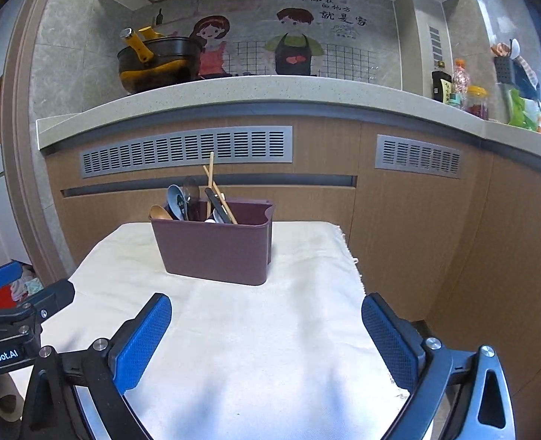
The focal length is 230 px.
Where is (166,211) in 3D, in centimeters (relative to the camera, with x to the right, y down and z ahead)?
(-16.5, -1.5, 33.7)

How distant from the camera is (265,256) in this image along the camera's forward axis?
1.050 ft

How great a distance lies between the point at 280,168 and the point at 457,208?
52.7 cm

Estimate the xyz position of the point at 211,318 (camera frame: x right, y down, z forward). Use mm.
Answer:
(-75, 127, 270)

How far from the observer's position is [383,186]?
1.609ft

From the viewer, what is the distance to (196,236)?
308 millimetres

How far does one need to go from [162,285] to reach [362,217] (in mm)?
454

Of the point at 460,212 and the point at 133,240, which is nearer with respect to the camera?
the point at 133,240

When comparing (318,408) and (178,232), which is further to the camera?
(178,232)

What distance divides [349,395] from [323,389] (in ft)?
0.092

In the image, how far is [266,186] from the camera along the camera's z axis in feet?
1.649

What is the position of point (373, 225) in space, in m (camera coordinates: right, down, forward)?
(0.254, 0.012, 0.530)

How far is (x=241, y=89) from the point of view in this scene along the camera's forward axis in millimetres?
395

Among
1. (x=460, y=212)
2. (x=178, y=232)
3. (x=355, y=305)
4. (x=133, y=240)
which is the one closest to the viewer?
(x=355, y=305)

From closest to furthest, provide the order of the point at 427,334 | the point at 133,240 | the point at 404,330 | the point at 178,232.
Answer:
the point at 404,330 < the point at 178,232 < the point at 133,240 < the point at 427,334

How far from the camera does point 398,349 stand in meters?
0.066

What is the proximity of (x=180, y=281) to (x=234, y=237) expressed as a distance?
0.126m

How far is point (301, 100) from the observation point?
0.406m

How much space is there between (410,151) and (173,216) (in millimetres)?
526

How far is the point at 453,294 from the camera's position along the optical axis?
1.784 ft

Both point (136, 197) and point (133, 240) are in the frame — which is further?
point (136, 197)

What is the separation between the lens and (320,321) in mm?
259

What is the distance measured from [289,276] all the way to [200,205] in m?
0.186
